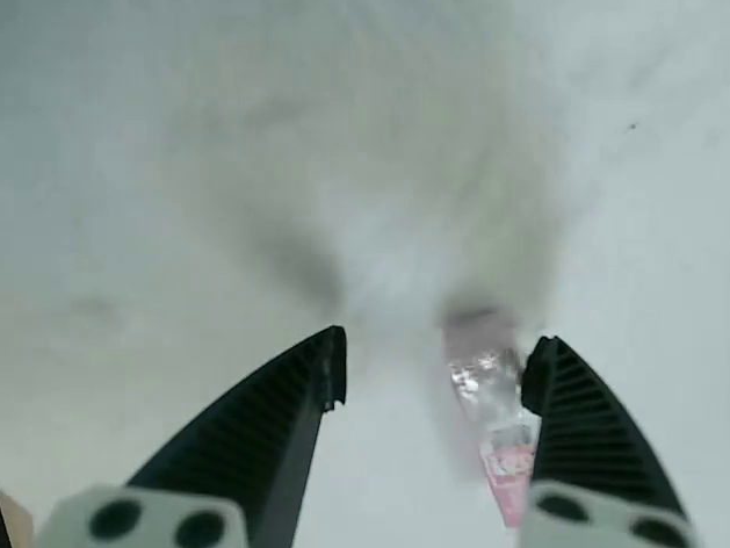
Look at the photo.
The point at 127,354 or the point at 492,199: which one is farther away from the camera?
=> The point at 127,354 is further away.
Based on this photo, what's the distance between the point at 279,189 and the point at 327,490? Measure in cm.
=> I get 11 centimetres.
What's the camera depth reading for the point at 471,65? Measure in cm.
=> It's about 13 centimetres away.
What's the z-distance of the point at 327,490 from the camera? Measure in cm.
=> Roughly 19 centimetres.
Is the point at 164,296 more in the foreground than the point at 194,128? (Y/N)
=> N
depth from camera for the point at 279,189
Measure in cm.
=> Estimated at 15 centimetres.
